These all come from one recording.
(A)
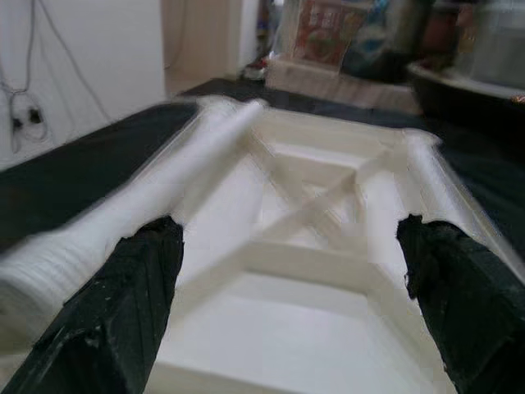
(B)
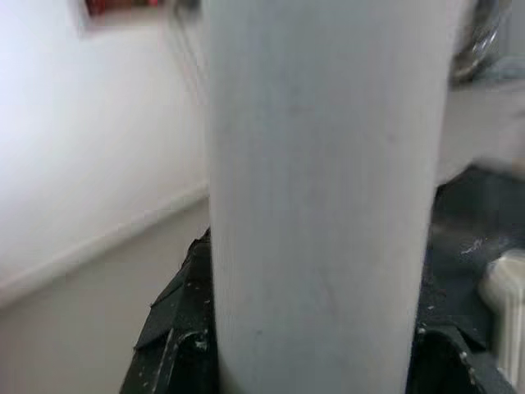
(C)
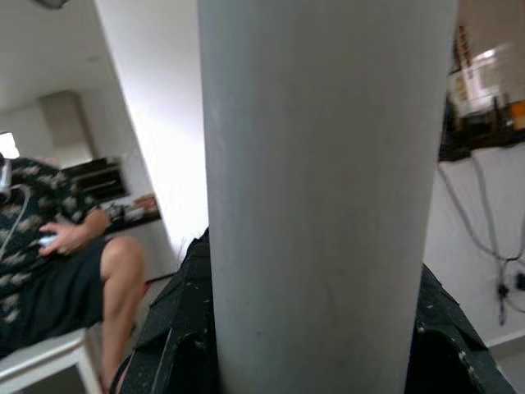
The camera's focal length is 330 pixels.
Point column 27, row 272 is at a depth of 104.8 cm.
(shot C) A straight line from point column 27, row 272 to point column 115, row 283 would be 31.6 cm long.
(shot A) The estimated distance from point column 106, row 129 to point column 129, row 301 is 42.2 cm.
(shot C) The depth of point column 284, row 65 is 5.1 cm.
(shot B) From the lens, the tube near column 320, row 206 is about 5.3 cm away.
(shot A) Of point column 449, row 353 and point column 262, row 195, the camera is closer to point column 449, row 353.
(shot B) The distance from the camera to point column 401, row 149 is 5.5 cm.
